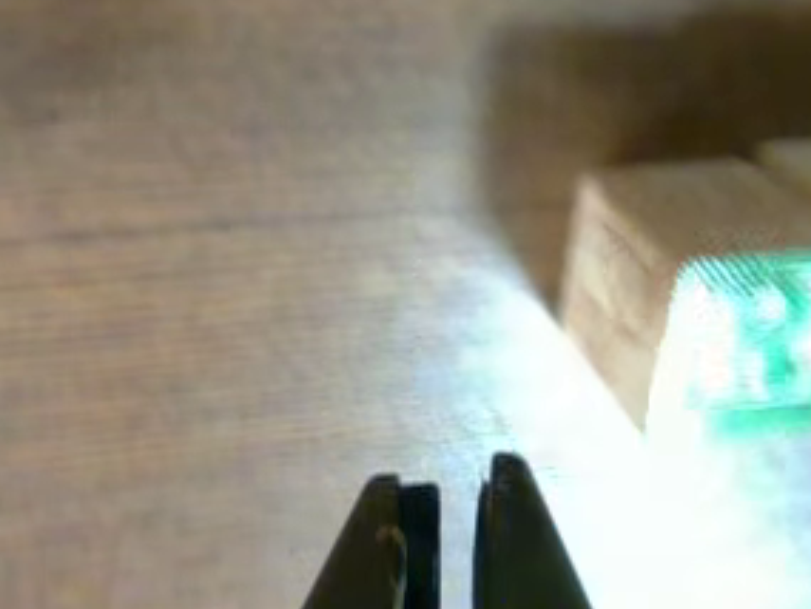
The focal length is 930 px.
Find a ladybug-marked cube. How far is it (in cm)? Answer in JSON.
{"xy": [715, 274], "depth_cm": 11.9}
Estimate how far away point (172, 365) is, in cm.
13.7
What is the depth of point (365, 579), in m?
0.074
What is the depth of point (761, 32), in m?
0.141
